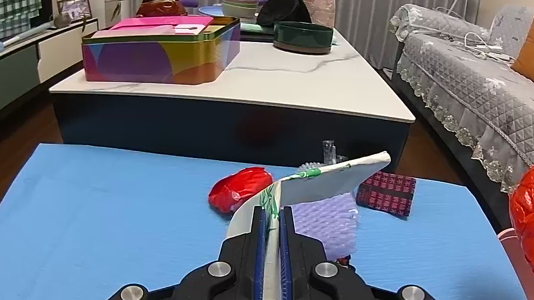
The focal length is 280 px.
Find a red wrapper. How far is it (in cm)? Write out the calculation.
Location: (239, 187)
Edges: (211, 208), (263, 167)
Size in the image = sqrt((263 - 211)**2 + (208 - 167)**2) = 66 px
Actual size ~ 7.7 cm
Distance from the camera = focal length * actual size / size in the image = 280 * 7.7 / 66 = 32.7 cm
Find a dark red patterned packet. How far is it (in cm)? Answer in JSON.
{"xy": [387, 194], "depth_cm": 34.1}
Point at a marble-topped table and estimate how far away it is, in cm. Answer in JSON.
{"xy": [274, 75], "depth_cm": 44.9}
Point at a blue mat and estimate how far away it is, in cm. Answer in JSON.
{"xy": [91, 235], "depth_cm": 26.0}
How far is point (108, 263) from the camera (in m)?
0.236
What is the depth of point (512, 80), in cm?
80.4
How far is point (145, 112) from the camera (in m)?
0.373
